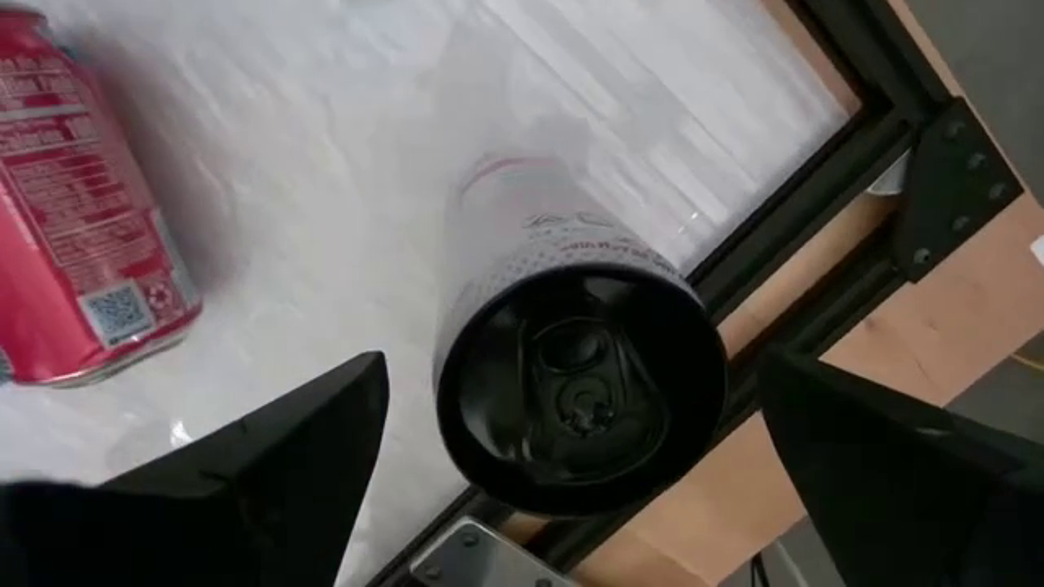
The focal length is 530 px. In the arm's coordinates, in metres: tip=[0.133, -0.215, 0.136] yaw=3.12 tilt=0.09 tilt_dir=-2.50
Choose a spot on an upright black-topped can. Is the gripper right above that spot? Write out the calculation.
Upright black-topped can: at (581, 383)
Where the gripper would land: (572, 383)
Offset right in the image ≈ 0.000 m
Offset up in the image ≈ 0.005 m
Image right, in the arm's axes = (cos(yaw), sin(yaw)) = (cos(3.12), sin(3.12)) = (-1.000, 0.022)
Image up, in the arm's axes = (-sin(yaw), cos(yaw)) = (-0.022, -1.000)
Move = offset right × image right + offset up × image up = 0.000 × (-1.000, 0.022) + 0.005 × (-0.022, -1.000) = (0.000, -0.005) m
Goal = tip + move = (0.133, -0.215) + (0.000, -0.005) = (0.133, -0.220) m
Length of the move = √(0.000² + (-0.005)²) = 0.005 m
Lined up (within 0.02 m)? 0.005 < 0.02, so yes
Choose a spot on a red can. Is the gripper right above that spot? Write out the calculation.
Red can: at (74, 212)
Where the gripper would land: (572, 383)
Offset right in the image ≈ -0.154 m
Offset up in the image ≈ 0.023 m
Image right, in the arm's axes = (cos(yaw), sin(yaw)) = (cos(3.12), sin(3.12)) = (-1.000, 0.022)
Image up, in the arm's axes = (-sin(yaw), cos(yaw)) = (-0.022, -1.000)
Move = offset right × image right + offset up × image up = -0.154 × (-1.000, 0.022) + 0.023 × (-0.022, -1.000) = (0.153, -0.026) m
Goal = tip + move = (0.133, -0.215) + (0.153, -0.026) = (0.286, -0.241) m
Length of the move = √(0.153² + (-0.026)²) = 0.155 m
Lined up (within 0.02 m)? 0.155 ≥ 0.02, so no
